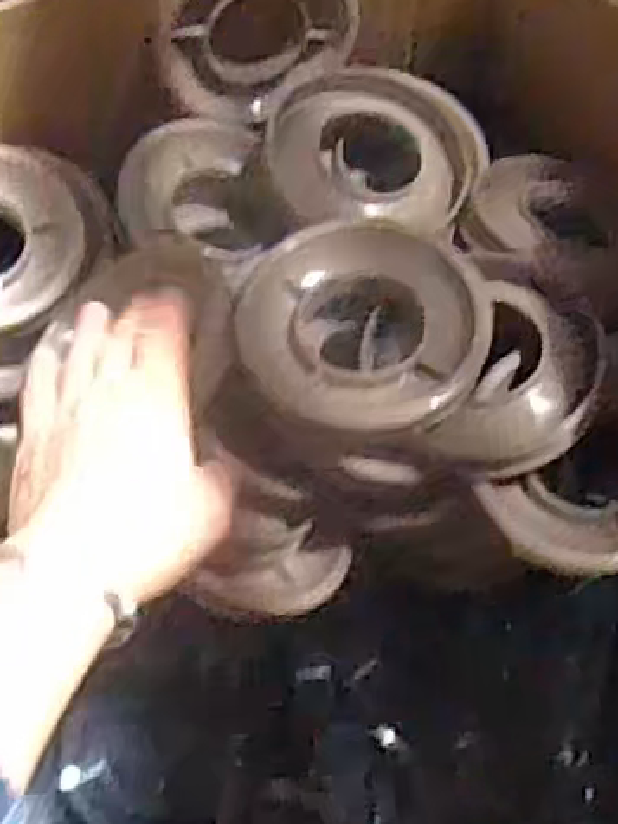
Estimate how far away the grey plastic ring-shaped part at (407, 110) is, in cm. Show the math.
Edges: (263, 149), (488, 149)
Real size ≈ 13.8 cm
Size in pixels = 488 - 263 = 225 px
Focal length ≈ 1110 px
Depth = focal length * real size / size in pixels = 1110 * 13.8 / 225 = 68.1 cm
